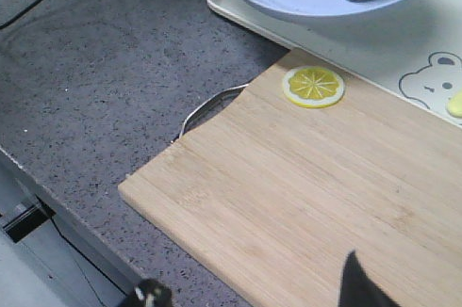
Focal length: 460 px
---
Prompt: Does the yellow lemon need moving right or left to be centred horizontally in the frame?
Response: left

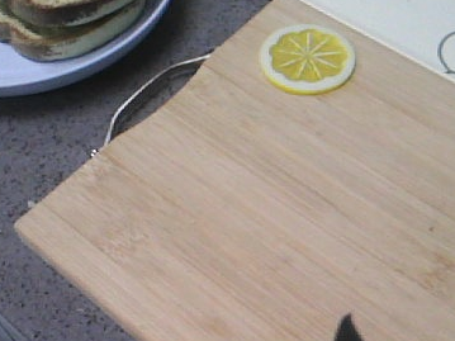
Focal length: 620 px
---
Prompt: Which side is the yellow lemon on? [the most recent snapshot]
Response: right

